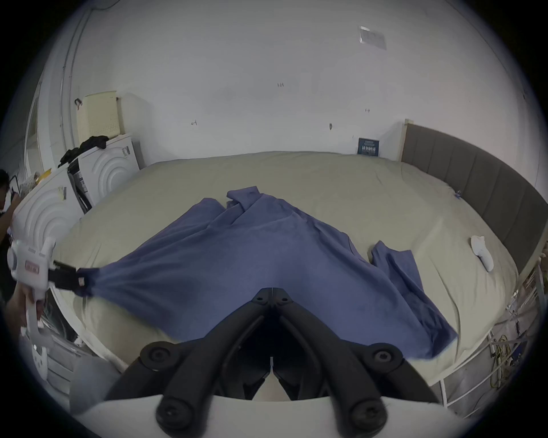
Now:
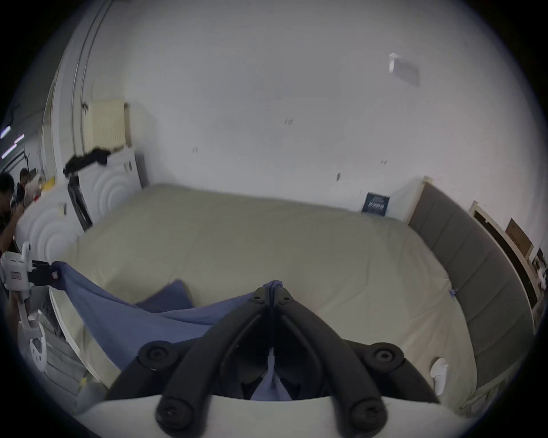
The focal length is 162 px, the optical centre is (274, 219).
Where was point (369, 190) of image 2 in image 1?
[360, 136]
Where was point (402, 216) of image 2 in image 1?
[393, 155]
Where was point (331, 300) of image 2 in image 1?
[358, 196]
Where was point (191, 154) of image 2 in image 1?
[189, 128]
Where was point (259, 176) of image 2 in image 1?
[258, 135]
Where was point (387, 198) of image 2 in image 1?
[377, 142]
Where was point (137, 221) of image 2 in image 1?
[144, 185]
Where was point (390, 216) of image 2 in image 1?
[383, 156]
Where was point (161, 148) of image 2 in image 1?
[157, 129]
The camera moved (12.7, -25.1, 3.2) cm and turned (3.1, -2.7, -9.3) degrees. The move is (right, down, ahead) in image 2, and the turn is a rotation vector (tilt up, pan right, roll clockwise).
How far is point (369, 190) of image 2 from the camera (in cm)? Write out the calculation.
Match in image 1: (360, 136)
Lens distortion: too large to triangulate
Depth by eye ~ 92.9 cm
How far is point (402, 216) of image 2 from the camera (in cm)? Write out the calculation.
Match in image 1: (393, 155)
Lens distortion: too large to triangulate
Depth by eye ~ 95.8 cm
